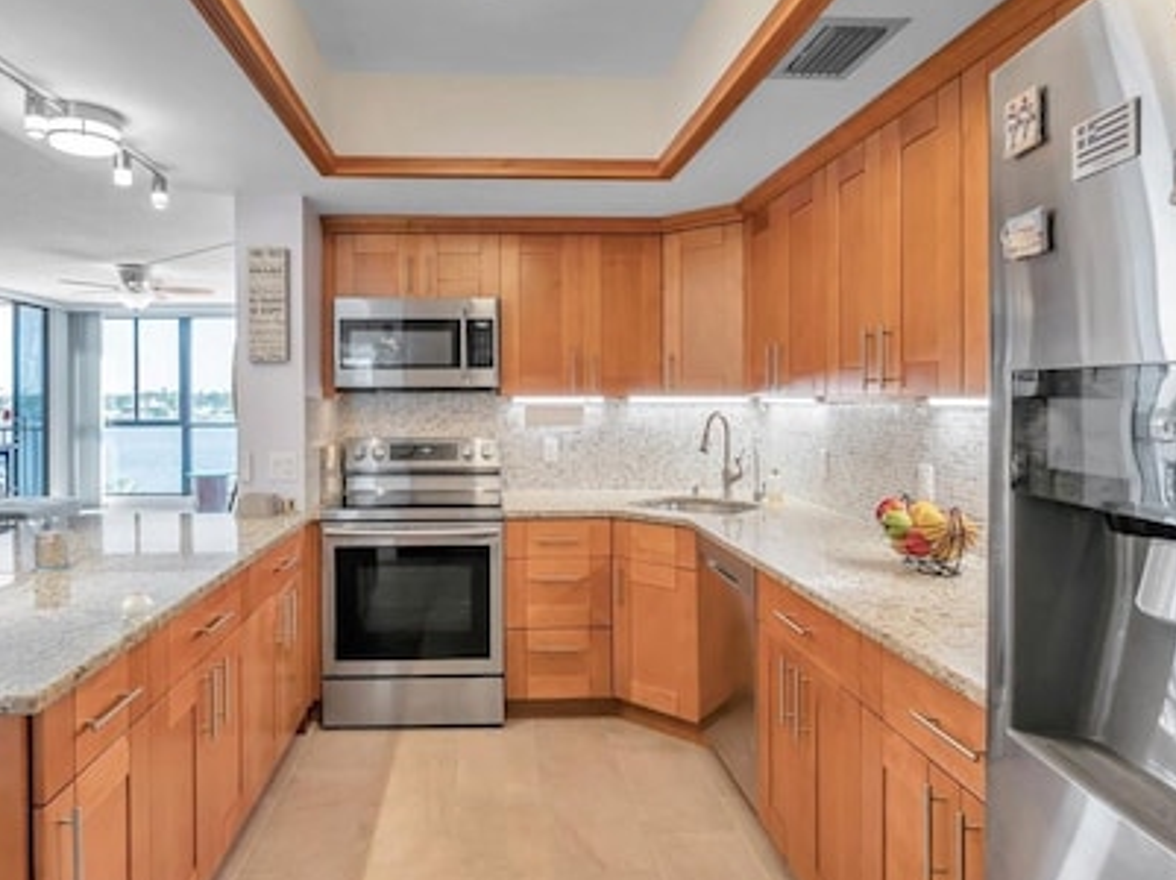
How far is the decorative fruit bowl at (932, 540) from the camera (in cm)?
218.6
